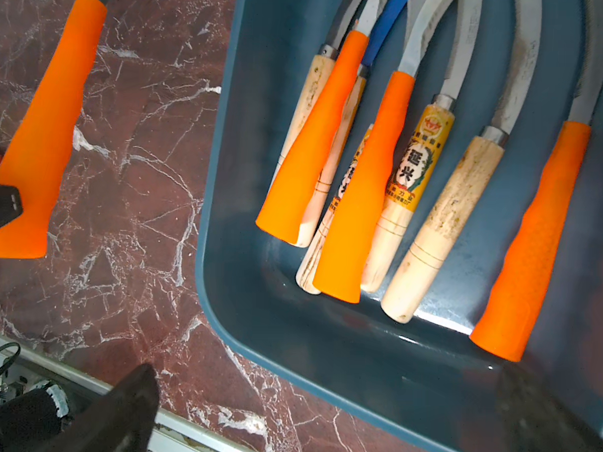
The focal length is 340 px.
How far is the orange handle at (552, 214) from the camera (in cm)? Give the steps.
Actual span ≈ 14.3 cm
Edge pixels: (492, 353), (590, 130)
Span in pixels = sqrt((590 - 492)^2 + (353 - 130)^2) = 244 px
Distance = focal length * actual span / span in pixels = 340 * 14.3 / 244 = 19.9 cm
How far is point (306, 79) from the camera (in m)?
0.264
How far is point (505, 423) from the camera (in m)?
0.093
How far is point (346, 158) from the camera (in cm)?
26.8
